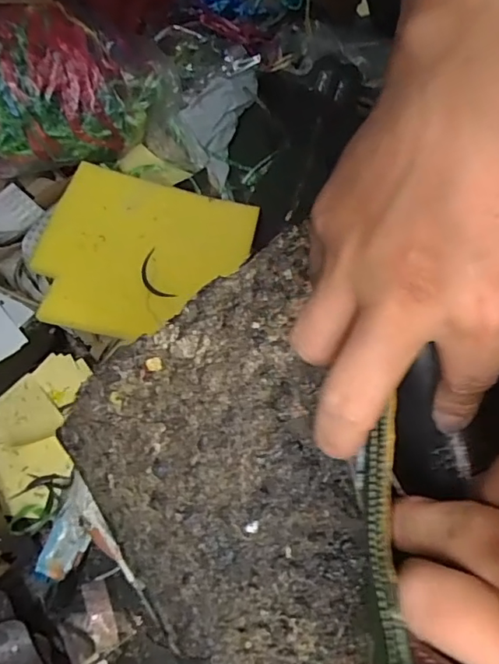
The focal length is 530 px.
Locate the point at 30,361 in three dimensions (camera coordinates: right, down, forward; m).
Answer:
(-0.332, 0.043, 0.819)

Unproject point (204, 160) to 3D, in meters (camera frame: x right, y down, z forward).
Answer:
(-0.068, -0.261, 0.785)

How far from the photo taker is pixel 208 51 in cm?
76.0

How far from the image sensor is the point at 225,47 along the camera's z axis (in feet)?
2.470

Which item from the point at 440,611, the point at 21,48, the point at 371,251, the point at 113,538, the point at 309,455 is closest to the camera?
the point at 440,611

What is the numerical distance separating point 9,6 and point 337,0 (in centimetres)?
66.8

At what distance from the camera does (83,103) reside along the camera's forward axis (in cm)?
67.8

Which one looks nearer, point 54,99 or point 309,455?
point 309,455

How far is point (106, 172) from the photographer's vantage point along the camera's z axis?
0.733 metres

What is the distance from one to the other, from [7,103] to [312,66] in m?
0.491

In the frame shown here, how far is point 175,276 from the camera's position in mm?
709

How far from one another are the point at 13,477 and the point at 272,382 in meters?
0.580

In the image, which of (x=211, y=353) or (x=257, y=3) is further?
(x=257, y=3)

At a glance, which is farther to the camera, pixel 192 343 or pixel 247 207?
pixel 247 207

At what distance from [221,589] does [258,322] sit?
152 mm

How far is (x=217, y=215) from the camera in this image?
74.3 cm

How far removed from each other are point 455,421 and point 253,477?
127 mm

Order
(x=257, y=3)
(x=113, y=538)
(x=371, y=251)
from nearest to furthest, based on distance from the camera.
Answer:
(x=371, y=251)
(x=113, y=538)
(x=257, y=3)

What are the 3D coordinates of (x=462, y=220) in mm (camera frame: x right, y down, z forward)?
(69, -36, 166)

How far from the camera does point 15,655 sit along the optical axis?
1.975 feet

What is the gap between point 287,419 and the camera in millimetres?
315

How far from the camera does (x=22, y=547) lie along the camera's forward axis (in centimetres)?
70.5

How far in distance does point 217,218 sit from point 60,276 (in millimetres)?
226
